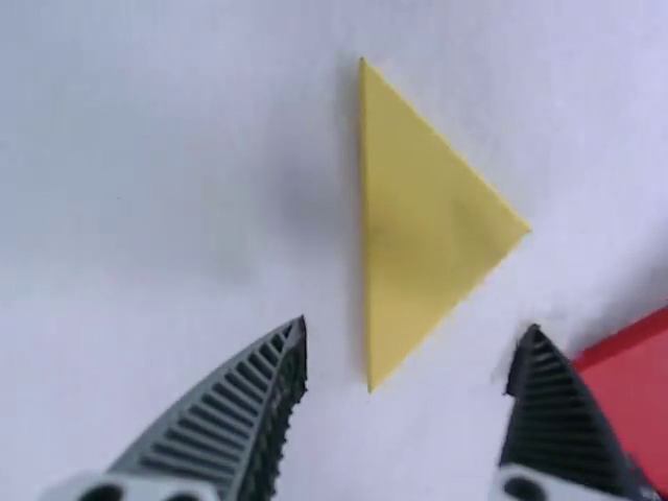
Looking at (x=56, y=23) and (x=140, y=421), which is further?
(x=140, y=421)

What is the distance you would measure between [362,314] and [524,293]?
5.1 centimetres

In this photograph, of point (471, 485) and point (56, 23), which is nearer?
point (56, 23)

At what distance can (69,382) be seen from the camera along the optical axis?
147mm

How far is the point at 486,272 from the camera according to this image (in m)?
0.146

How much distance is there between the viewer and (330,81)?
0.440ft

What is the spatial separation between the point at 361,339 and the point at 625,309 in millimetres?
84

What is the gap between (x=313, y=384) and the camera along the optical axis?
150 mm

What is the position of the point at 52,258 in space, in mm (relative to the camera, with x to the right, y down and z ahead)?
(-83, 2, 139)

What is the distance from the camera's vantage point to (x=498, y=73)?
0.446ft

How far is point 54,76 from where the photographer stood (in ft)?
0.430

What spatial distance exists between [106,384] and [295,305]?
2.52 inches

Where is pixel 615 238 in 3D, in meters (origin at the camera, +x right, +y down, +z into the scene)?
(0.087, -0.004, 0.146)

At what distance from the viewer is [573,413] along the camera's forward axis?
9.6 centimetres

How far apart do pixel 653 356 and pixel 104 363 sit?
16.8 centimetres

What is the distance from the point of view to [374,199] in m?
0.140

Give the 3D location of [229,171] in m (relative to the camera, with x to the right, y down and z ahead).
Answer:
(-0.031, -0.023, 0.137)

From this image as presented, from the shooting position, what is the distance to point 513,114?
0.452ft

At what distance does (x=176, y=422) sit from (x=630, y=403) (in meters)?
0.136

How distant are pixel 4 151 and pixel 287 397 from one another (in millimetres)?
107
